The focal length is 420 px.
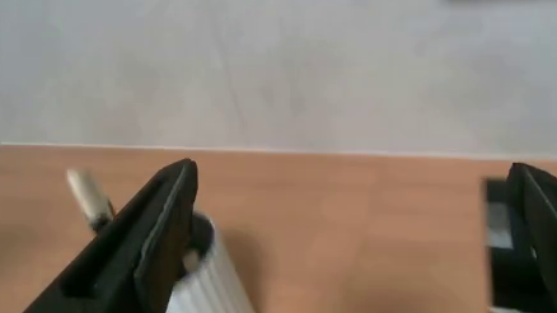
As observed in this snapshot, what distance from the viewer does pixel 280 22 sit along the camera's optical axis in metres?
0.77

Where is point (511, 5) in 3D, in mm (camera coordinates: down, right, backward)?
(-232, 358, -614)

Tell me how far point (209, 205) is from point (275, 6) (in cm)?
38.6

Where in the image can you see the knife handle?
[87,197]

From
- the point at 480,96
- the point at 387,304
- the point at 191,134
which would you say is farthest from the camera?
the point at 191,134

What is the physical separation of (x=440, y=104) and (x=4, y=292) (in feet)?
2.70

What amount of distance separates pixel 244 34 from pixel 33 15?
48.7cm

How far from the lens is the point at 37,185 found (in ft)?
3.38

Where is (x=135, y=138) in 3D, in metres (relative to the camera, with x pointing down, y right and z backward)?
(-0.043, -0.351, -1.079)

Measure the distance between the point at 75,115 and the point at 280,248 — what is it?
714 mm

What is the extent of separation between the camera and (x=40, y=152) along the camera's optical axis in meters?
1.18

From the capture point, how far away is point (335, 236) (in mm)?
671

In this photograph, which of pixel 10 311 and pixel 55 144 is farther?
pixel 55 144

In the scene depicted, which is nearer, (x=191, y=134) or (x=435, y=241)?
(x=435, y=241)

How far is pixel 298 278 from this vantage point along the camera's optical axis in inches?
24.14

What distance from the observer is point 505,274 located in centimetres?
53.2

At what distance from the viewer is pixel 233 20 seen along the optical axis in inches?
31.36

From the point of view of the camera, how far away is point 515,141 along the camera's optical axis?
2.413 ft
